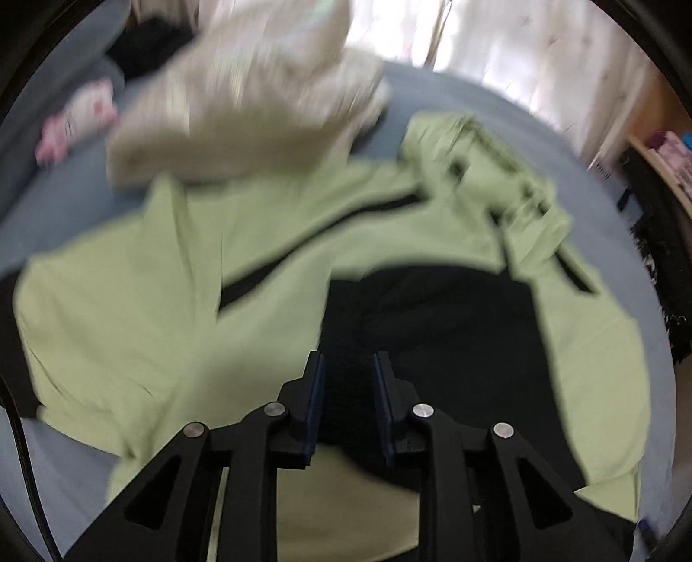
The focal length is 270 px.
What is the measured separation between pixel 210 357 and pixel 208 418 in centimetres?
3.5

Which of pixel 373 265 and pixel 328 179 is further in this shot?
pixel 328 179

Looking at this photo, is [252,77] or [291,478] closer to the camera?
[291,478]

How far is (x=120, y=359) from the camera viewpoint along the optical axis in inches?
4.52

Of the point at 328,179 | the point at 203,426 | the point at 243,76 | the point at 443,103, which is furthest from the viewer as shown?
the point at 443,103

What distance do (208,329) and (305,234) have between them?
96mm

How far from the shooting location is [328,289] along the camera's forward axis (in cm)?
16.4

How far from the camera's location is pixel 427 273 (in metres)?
0.181

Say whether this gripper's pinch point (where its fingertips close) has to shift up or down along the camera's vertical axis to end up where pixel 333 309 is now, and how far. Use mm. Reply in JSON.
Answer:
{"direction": "up", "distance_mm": 25}

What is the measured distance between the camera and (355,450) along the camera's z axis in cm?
11.9

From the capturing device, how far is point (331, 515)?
10.2cm

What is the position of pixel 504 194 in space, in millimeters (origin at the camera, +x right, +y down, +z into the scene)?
(190, -117, 260)

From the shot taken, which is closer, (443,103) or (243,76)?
(243,76)

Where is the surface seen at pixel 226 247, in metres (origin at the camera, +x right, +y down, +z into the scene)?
(-0.088, -0.033, 0.183)

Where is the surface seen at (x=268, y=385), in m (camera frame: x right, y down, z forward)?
(-0.040, 0.049, 0.130)

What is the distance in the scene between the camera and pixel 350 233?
0.631 ft

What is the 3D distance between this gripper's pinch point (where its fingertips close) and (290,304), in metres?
0.048

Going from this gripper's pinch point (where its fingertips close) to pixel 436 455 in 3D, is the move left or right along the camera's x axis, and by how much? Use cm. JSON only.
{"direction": "right", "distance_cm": 2.4}

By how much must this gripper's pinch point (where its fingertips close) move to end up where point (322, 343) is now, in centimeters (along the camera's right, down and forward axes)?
(-1.2, -0.6, 1.6)

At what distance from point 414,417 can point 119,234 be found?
0.858 feet

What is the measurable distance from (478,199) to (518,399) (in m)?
0.202

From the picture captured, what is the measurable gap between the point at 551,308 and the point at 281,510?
10.59 inches

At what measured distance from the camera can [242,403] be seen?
122 mm

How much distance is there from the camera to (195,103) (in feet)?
0.465

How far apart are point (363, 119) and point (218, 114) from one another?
6.14 inches

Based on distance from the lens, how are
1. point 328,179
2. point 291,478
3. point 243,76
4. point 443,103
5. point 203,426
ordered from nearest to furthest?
point 203,426 → point 291,478 → point 243,76 → point 328,179 → point 443,103

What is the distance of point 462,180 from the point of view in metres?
0.244
